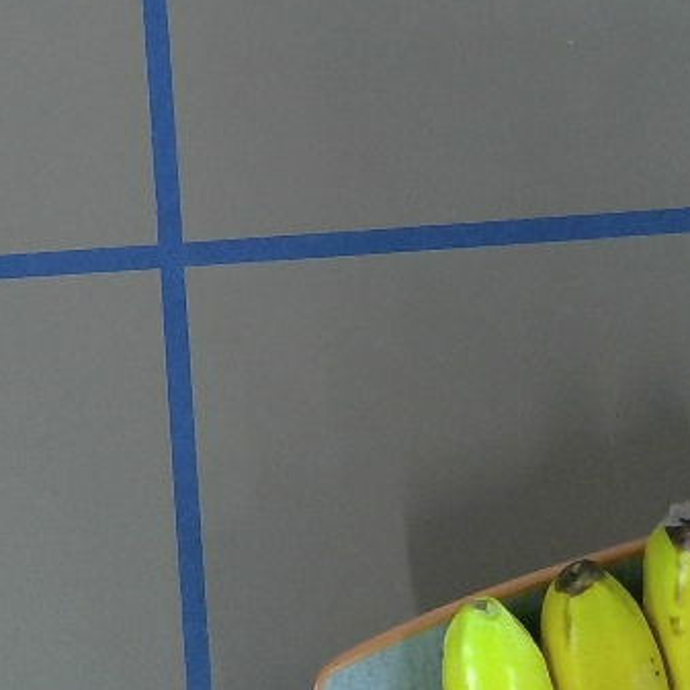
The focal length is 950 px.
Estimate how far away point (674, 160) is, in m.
0.383
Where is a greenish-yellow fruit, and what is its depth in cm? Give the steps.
Pixel: (498, 686)
Edge pixels: (443, 663), (545, 663)
Size in pixels = 545 - 443 = 102 px
Real size ≈ 3.2 cm
Distance from the camera = focal length · real size / size in pixels = 950 · 3.2 / 102 = 29.8 cm
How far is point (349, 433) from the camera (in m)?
0.386
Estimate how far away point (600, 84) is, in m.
0.386
